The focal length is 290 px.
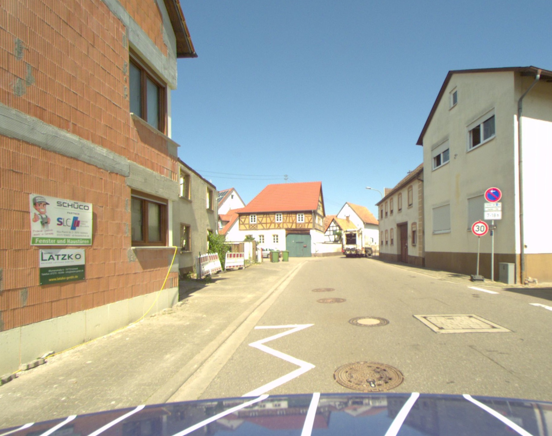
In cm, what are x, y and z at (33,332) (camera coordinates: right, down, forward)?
(-325, 159, 438)

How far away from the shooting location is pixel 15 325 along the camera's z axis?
4166mm

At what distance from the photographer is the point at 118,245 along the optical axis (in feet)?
20.0

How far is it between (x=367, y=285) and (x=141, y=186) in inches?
327

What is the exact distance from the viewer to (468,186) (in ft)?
42.1

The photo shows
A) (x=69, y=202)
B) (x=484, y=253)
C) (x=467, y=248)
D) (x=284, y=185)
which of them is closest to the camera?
(x=69, y=202)

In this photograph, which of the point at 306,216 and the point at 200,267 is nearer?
the point at 200,267

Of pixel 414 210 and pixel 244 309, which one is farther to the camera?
pixel 414 210

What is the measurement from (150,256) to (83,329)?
218cm

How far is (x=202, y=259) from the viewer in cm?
1420

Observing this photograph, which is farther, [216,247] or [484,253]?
[216,247]

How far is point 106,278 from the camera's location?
226 inches

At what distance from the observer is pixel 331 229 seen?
47440 millimetres

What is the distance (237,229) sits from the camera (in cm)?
5099

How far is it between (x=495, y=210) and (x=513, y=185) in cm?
106

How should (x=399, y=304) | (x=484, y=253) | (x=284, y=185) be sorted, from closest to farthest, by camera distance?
(x=399, y=304) → (x=484, y=253) → (x=284, y=185)

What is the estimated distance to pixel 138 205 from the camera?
707cm

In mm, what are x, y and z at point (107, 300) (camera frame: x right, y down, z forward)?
(-3002, 1537, 5709)

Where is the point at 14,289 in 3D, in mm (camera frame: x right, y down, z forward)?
(-3297, 948, 4222)

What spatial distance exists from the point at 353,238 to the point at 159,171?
97.2 ft

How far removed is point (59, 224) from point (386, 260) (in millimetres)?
26238

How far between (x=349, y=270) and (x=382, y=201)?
13885 mm

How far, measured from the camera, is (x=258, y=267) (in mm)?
22259
